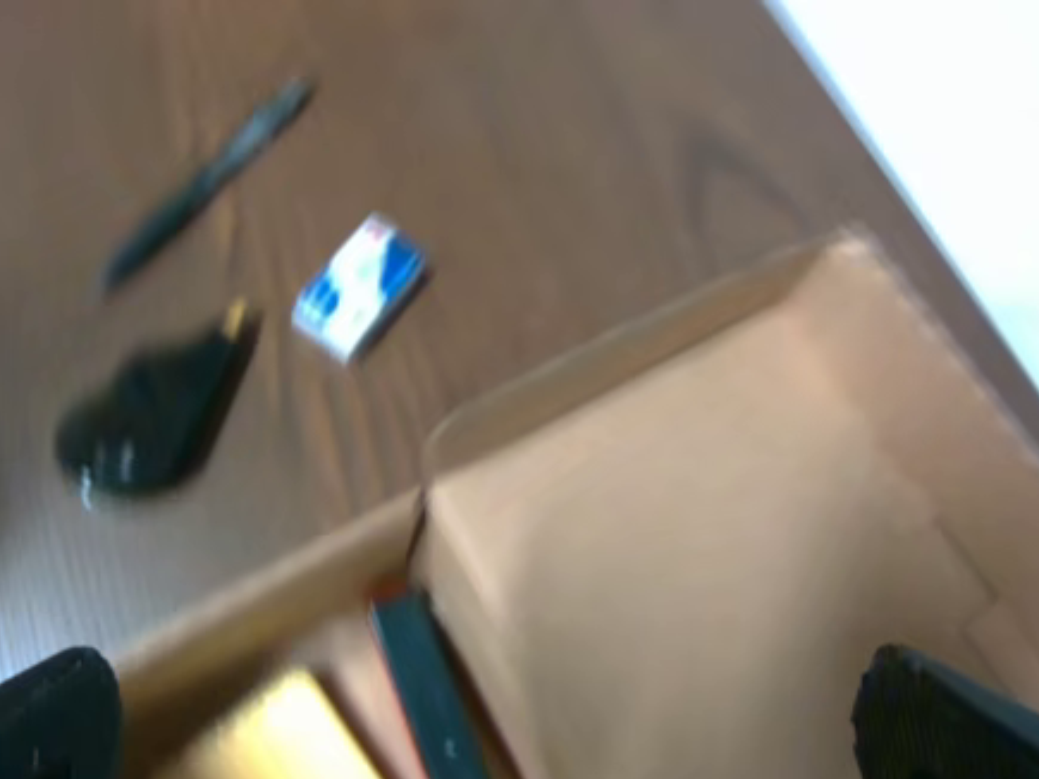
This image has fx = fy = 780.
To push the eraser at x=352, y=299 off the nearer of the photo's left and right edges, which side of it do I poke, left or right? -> Right.
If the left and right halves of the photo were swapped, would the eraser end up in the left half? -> No.
